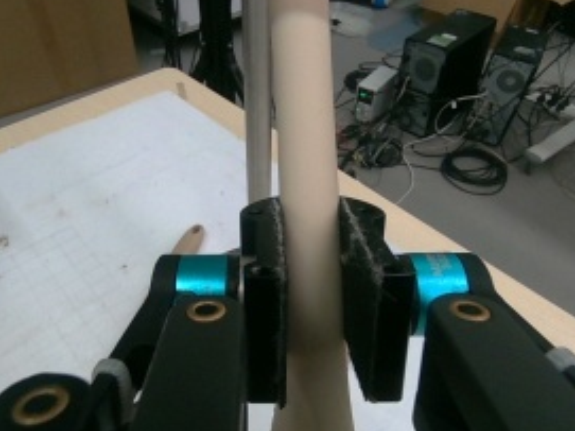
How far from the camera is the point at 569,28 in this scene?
248.2cm

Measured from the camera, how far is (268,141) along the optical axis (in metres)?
0.33

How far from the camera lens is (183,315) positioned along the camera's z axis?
67mm

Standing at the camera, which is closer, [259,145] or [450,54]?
[259,145]

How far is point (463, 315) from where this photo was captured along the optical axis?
6.9 cm

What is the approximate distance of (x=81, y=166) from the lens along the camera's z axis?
614 mm

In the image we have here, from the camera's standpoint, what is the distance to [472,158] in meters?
1.72

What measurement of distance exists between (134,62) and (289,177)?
2.24 m

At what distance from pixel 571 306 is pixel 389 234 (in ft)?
3.22

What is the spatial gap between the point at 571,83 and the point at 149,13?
195.3 cm

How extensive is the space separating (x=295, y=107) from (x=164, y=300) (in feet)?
0.17

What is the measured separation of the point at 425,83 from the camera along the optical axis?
166.6 centimetres

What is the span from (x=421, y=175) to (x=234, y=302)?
165.4cm

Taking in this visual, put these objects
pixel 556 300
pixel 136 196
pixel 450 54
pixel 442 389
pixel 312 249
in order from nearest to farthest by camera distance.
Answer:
pixel 442 389 → pixel 312 249 → pixel 136 196 → pixel 556 300 → pixel 450 54

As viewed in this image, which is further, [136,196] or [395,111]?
[395,111]

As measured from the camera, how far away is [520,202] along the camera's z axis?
1556mm

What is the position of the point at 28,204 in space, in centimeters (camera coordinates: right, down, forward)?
(-32.5, -1.3, 55.8)

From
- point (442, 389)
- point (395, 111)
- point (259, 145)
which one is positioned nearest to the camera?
point (442, 389)

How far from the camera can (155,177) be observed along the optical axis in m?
0.60

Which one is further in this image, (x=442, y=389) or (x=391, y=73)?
(x=391, y=73)

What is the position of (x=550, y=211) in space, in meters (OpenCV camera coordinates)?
(0.846, -0.013, 1.532)

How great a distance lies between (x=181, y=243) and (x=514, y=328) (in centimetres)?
45.7

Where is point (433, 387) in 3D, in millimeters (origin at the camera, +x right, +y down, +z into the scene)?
(22, 26, 71)
